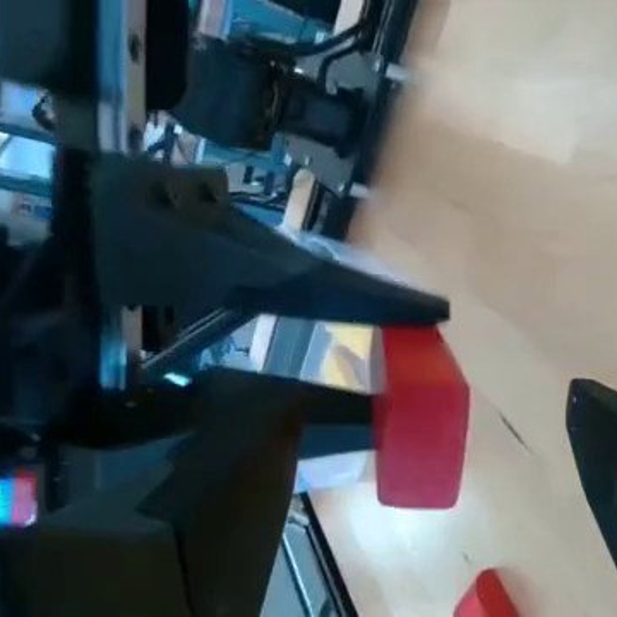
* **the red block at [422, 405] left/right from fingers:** 0.5 centimetres to the left
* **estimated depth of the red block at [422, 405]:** 10.5 centimetres
